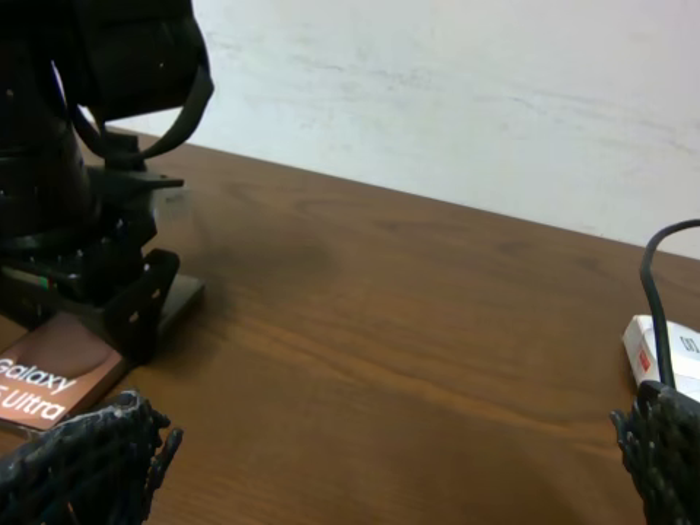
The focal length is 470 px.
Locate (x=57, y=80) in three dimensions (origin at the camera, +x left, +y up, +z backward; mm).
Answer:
(139, 86, -232)

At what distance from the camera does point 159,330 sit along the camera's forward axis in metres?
0.337

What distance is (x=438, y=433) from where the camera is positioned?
28.9cm

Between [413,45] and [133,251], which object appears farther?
[413,45]

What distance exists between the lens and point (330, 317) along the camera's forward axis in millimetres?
379

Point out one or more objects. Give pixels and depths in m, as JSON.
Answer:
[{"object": "phone", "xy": [28, 387], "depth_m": 0.285}, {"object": "strip", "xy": [691, 358], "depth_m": 0.288}]

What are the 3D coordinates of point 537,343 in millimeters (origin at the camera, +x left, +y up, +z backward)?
(-150, -65, -368)

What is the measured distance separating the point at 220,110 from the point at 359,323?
1.333 ft

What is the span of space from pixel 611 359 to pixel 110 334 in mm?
350

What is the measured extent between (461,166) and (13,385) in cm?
47.8

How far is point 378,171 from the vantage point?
0.609 m

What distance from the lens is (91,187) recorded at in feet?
0.862

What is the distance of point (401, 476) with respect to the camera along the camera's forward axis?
0.865ft

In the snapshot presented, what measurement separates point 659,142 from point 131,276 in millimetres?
530

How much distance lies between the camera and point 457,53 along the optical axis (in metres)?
0.514

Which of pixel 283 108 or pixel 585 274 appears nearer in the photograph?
pixel 585 274

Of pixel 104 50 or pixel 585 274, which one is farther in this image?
pixel 585 274

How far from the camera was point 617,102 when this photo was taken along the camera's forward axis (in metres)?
0.488
